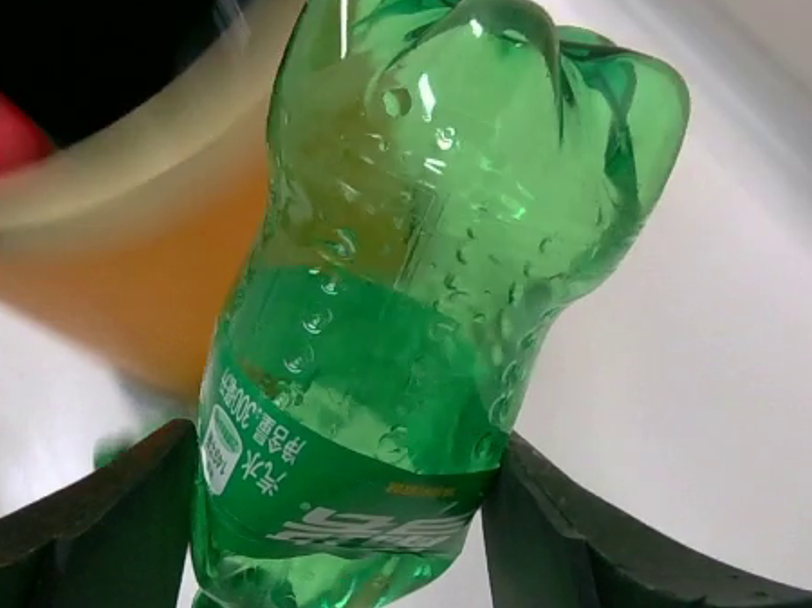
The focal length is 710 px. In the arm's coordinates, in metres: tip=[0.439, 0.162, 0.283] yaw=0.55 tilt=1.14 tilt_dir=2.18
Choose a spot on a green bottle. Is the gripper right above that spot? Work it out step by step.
Green bottle: pixel (471, 152)
Going straight down, the gripper lands at: (338, 437)
Gap right in the image ≈ 0.028 m
Gap up in the image ≈ 0.034 m
Image right, in the arm's axes = (cos(yaw), sin(yaw)) = (cos(0.55), sin(0.55)) = (0.853, 0.523)
Image up, in the arm's axes = (-sin(yaw), cos(yaw)) = (-0.523, 0.853)
Move = gap right × image right + gap up × image up = 0.028 × (0.853, 0.523) + 0.034 × (-0.523, 0.853) = (0.006, 0.044) m
New position = tip + move = (0.439, 0.162) + (0.006, 0.044) = (0.445, 0.206) m
Distance to move = √(0.006² + 0.044²) = 0.044 m
Lined up (within 0.02 m)? 0.044 ≥ 0.02, so no
